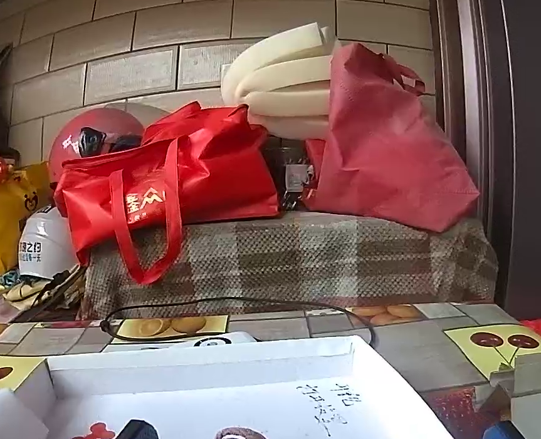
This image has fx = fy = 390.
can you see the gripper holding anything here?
no, nothing clearly visible
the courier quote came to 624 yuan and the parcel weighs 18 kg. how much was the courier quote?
the courier quote was 624 yuan.
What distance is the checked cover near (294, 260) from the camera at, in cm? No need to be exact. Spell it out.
sixty-three centimetres
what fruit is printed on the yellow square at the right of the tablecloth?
it has a pair of dark red cherries printed on it.
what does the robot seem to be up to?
it looks like it's working with small items in an open white box, maybe picking or placing them.
